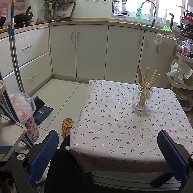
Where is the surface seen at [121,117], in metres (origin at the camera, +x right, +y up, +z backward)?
(0.107, -0.089, -0.512)

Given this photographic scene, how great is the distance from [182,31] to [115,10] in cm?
98.2

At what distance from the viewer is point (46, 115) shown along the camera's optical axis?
1.087 metres

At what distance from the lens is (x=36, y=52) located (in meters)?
1.220

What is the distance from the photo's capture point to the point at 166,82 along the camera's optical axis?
120.5 centimetres

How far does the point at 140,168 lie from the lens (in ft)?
1.146

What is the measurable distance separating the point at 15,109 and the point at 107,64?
1.064 metres

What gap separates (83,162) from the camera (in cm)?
37.9

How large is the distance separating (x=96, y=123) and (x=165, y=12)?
5.916ft

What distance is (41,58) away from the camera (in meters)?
1.350

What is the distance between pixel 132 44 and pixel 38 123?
1.193 m

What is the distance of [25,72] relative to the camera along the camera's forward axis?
112.4 cm

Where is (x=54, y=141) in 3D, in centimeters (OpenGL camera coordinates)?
(-4.0, -4.2, -10.6)

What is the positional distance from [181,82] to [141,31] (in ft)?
2.120

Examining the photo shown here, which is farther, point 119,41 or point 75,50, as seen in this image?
point 75,50

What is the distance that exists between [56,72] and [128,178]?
1.524m

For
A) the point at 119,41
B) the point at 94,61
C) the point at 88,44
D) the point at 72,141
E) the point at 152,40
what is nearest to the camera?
the point at 72,141

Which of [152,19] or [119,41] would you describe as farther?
[152,19]

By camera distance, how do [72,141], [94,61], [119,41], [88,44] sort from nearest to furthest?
[72,141]
[119,41]
[88,44]
[94,61]

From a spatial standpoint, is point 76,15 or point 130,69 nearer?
point 130,69

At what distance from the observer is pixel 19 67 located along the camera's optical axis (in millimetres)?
1033

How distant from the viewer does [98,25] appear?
44.99 inches

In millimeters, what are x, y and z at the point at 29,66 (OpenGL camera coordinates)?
(-732, 326, -1174)
